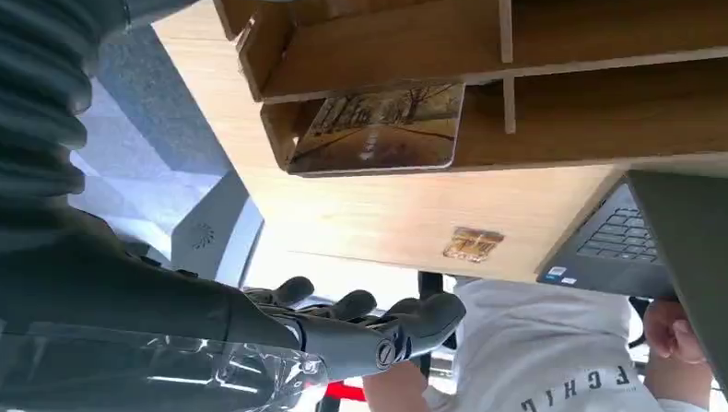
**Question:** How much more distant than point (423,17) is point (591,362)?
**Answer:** approx. 54.2 centimetres

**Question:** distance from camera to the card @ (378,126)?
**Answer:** approx. 13.7 centimetres

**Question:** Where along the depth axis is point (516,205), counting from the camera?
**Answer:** approx. 41.5 centimetres

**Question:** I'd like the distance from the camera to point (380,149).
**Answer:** approx. 12.8 centimetres

